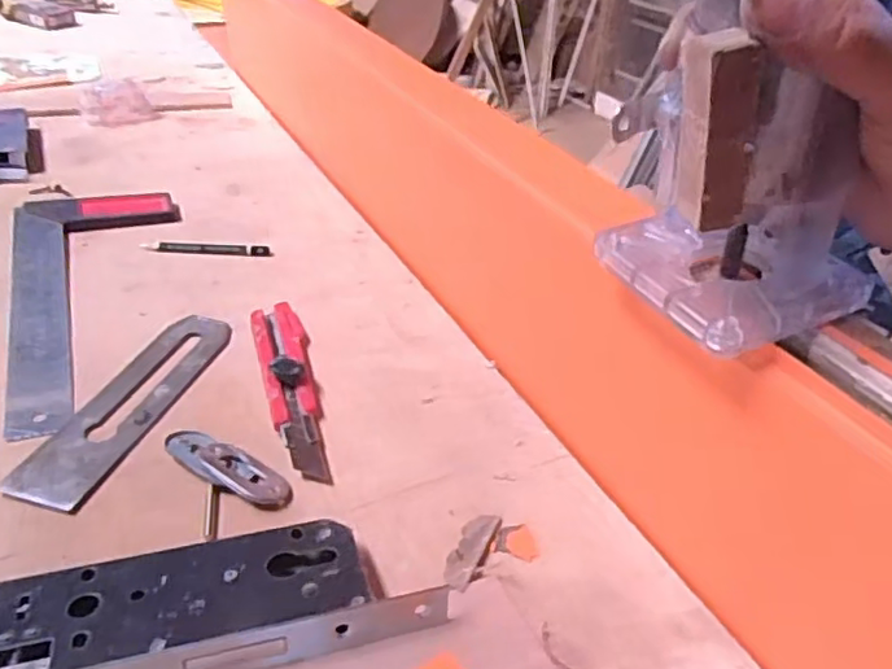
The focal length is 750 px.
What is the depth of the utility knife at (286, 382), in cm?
47.2
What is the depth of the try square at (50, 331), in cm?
55.4
